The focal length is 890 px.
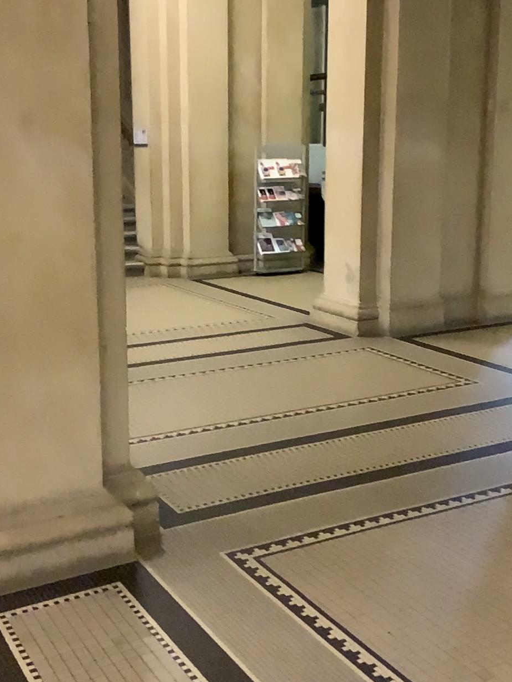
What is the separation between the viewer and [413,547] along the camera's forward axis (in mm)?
3630

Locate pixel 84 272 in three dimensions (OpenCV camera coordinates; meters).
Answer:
(-0.65, -0.26, 3.34)

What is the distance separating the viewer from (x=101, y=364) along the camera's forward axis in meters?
3.50

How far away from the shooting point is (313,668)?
2.82 m

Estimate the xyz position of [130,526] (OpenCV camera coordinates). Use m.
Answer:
(-0.50, 0.74, 3.58)

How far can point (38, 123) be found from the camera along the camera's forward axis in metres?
3.13

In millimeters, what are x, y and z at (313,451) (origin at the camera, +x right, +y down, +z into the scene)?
(301, 578, 4690)

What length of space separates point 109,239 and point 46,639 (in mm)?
1468

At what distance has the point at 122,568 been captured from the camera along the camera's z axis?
3440 millimetres

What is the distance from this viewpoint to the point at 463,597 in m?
3.24

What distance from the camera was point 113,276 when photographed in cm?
351

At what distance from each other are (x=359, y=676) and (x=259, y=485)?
5.09 feet

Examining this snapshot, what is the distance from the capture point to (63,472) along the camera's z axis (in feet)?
11.4

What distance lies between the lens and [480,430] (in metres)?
4.96
